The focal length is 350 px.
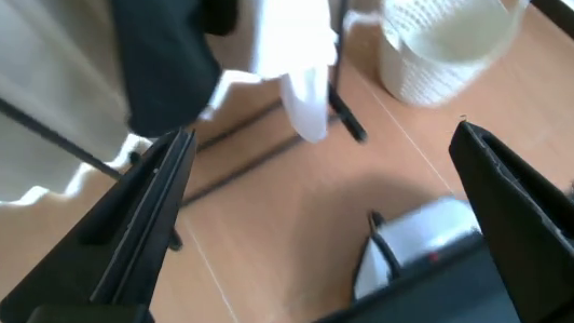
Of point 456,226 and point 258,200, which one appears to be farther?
point 258,200

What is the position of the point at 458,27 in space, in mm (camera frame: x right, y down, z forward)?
(620, -485, 1232)

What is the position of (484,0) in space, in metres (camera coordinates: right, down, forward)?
(0.655, -0.533, 1.118)

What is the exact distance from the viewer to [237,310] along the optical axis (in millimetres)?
1083

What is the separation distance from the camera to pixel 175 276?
1146mm

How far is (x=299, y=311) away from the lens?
1063 millimetres

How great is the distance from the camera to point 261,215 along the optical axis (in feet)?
3.915

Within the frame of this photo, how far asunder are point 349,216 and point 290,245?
21.4 cm

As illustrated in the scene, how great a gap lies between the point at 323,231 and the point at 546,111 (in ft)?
3.045

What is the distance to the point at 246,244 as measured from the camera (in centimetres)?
116.1

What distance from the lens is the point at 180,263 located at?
116.1 centimetres

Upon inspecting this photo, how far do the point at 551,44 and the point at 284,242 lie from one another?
130.4 centimetres

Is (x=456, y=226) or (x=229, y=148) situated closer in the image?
(x=456, y=226)

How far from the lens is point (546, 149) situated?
3.865 feet

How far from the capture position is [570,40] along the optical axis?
1.339m

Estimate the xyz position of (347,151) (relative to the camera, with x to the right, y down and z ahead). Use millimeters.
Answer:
(219, -35, 1252)

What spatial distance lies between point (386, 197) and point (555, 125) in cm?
67.0

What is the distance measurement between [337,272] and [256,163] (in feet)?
1.513

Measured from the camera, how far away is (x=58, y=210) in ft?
4.219

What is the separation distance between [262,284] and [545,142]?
1.084m
